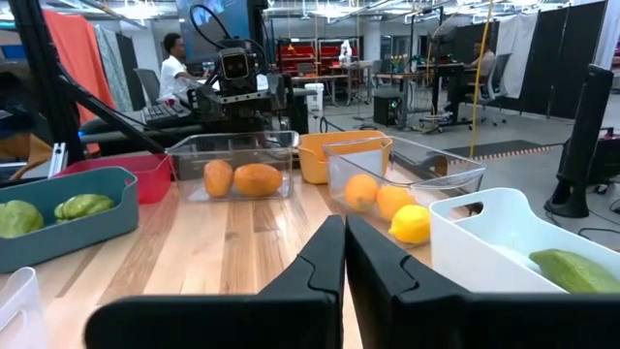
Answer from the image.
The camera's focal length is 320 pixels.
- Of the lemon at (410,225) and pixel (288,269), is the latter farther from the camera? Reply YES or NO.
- NO.
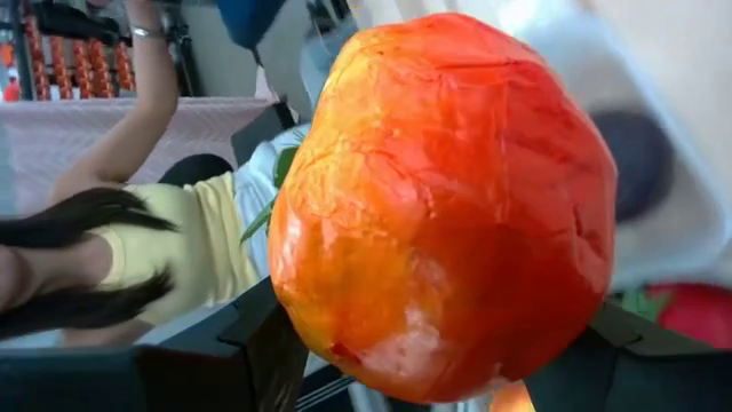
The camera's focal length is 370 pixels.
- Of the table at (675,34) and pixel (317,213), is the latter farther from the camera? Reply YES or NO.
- NO.
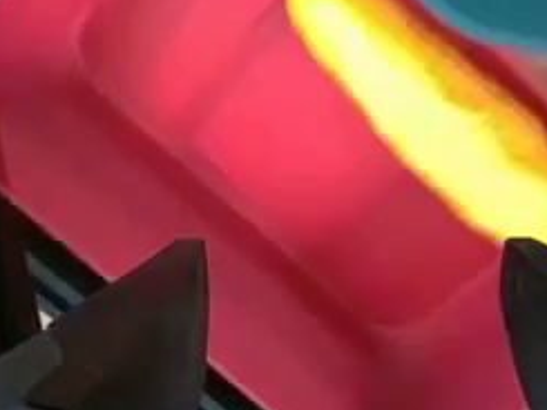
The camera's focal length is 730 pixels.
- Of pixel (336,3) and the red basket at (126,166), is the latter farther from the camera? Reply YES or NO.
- YES.
